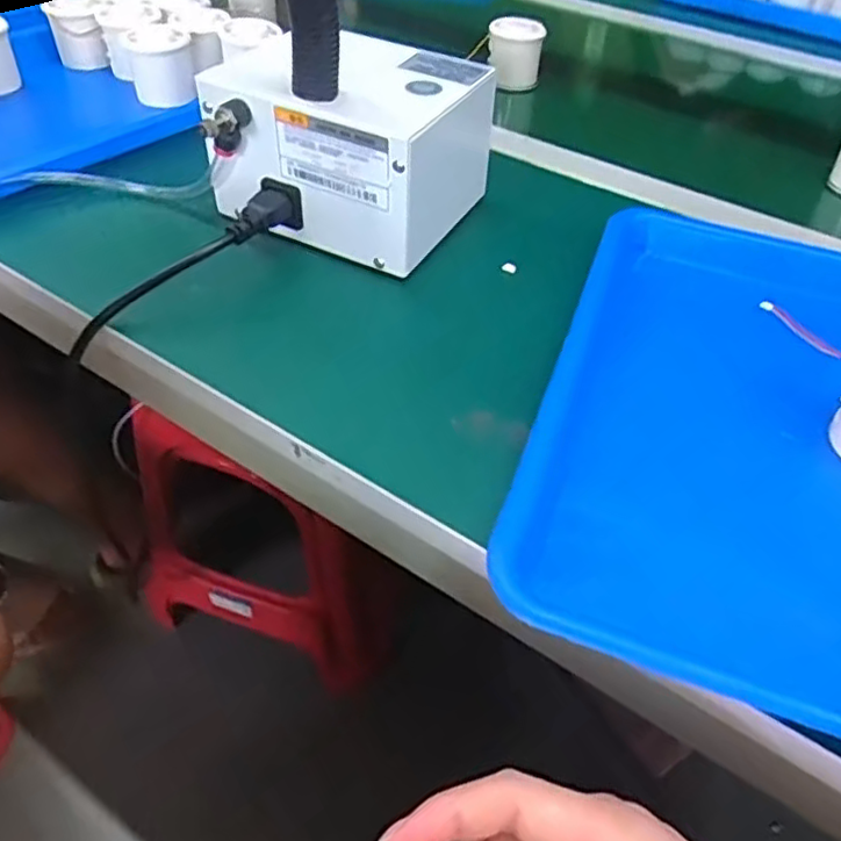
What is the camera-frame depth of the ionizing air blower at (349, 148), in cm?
51.2
